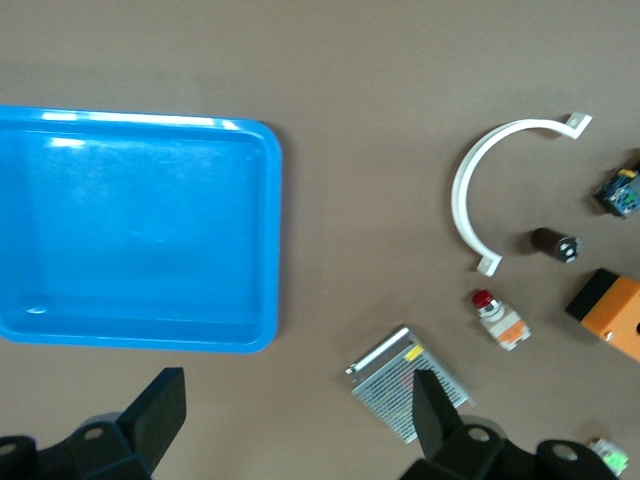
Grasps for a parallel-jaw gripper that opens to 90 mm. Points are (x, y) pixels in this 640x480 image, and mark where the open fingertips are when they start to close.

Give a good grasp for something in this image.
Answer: [[476, 330], [515, 301]]

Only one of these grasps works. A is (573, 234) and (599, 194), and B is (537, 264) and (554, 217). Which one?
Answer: B

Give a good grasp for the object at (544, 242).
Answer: [[539, 261], [563, 222]]

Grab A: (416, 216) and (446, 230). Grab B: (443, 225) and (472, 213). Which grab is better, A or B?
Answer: B

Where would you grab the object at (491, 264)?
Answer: [[453, 157], [476, 169]]

